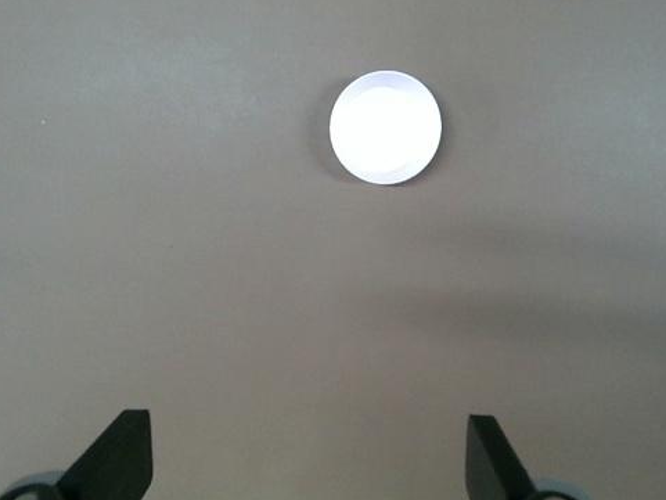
the white bowl at x=384, y=128 distance from viewpoint - 61.2 cm
the point at x=126, y=477 distance from viewpoint - 13.8 cm
the point at x=165, y=115 distance from viewpoint - 63.0 cm
the point at x=387, y=492 distance from viewpoint - 70.0 cm
the point at x=334, y=392 distance from viewpoint - 68.0 cm
the point at x=590, y=227 distance from viewpoint - 62.3 cm
the point at x=659, y=231 z-depth - 62.0 cm
direct distance the white bowl at x=384, y=128–the point at x=381, y=330 - 24.3 cm
